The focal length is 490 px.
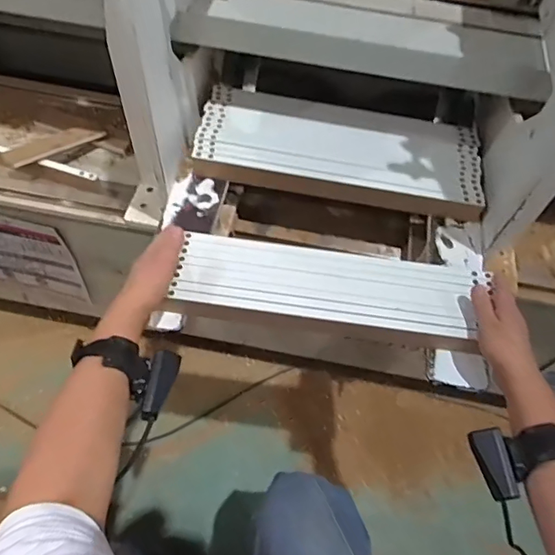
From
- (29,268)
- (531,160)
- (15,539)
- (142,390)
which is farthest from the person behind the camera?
(29,268)

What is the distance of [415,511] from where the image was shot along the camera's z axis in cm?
112.9

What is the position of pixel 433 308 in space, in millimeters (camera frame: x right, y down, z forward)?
(193, 39, 607)

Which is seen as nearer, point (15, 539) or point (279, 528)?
point (15, 539)

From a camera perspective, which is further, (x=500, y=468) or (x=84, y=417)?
(x=500, y=468)

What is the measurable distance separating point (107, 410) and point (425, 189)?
1.699 feet

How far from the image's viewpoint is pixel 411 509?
3.706 ft

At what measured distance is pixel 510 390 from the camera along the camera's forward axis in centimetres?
53.1

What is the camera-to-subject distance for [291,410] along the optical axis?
123.3 centimetres

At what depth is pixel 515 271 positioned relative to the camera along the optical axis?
2.567 feet

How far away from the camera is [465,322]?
59.5cm

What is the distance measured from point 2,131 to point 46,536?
0.825 meters

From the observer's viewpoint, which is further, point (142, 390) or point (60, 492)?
point (142, 390)

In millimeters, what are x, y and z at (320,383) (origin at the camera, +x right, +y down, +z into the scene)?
(110, 271, 1252)

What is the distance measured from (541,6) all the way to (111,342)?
2.282 feet

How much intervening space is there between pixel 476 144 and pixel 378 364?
594 mm

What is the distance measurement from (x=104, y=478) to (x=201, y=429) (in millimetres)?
810

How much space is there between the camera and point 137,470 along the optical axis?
1.135m

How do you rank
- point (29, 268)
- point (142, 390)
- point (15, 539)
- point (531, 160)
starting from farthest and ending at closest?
point (29, 268), point (531, 160), point (142, 390), point (15, 539)

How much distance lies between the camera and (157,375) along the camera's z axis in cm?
50.7

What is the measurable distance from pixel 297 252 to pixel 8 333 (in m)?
1.079

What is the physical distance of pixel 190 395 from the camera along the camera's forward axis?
4.094 feet

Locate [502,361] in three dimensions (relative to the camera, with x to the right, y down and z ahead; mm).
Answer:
(246, 92, 534)
